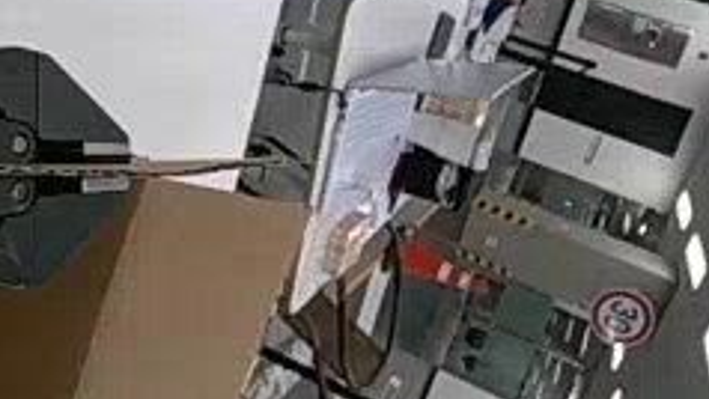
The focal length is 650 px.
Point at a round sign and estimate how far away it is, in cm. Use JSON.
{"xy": [621, 311], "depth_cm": 476.4}
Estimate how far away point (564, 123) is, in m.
10.45
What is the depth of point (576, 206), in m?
10.67
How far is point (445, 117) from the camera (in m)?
1.44
